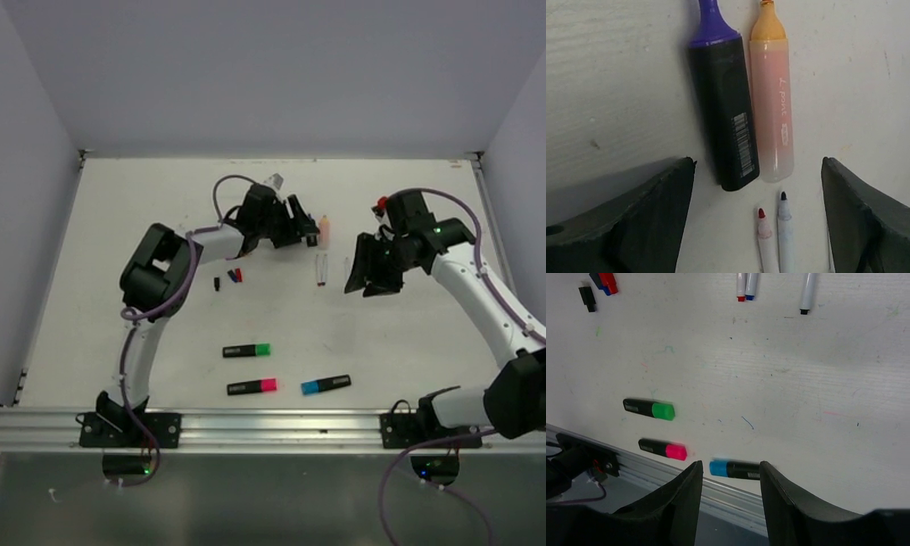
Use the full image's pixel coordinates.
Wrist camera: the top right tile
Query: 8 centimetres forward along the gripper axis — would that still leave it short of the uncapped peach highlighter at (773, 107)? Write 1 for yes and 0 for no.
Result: 0
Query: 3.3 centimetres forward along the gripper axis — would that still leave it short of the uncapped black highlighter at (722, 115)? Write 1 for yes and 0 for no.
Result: 0
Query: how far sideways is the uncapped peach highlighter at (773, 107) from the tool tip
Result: Right: 0.7 centimetres.
